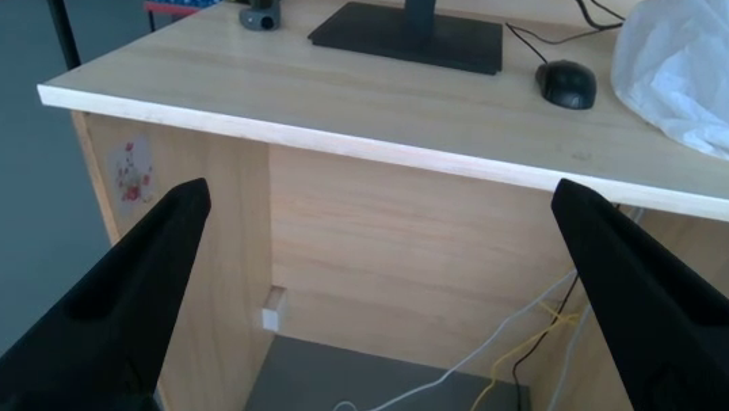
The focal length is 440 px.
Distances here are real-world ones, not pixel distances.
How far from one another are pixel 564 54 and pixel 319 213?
0.607m

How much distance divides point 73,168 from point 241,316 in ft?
4.178

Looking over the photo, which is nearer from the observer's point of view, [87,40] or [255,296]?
[255,296]

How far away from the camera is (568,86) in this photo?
18.20 inches

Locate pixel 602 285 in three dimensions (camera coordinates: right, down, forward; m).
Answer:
(0.057, 0.019, 0.108)

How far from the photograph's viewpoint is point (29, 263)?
149.1 cm

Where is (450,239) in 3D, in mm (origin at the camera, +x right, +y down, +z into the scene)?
(195, 78, 1027)

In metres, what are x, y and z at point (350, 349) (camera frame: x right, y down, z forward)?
(-0.042, 0.423, 1.311)

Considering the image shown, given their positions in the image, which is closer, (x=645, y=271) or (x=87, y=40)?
(x=645, y=271)

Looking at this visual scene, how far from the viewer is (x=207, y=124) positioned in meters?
0.375

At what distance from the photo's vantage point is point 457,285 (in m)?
1.106

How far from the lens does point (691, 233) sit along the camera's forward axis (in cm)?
72.1

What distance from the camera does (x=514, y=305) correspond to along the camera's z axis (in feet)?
3.653

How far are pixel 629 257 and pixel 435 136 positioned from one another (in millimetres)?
287

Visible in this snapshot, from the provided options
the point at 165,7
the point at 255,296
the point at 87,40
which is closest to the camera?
the point at 255,296

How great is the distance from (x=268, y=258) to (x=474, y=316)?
546mm

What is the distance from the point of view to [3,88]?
2149 millimetres

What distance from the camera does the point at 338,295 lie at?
119.0 cm

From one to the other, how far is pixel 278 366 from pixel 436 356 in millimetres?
449

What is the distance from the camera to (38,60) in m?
2.330

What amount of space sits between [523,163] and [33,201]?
193.0cm

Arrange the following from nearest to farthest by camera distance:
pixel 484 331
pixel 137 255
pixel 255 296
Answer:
pixel 137 255
pixel 255 296
pixel 484 331

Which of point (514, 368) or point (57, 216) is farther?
point (57, 216)
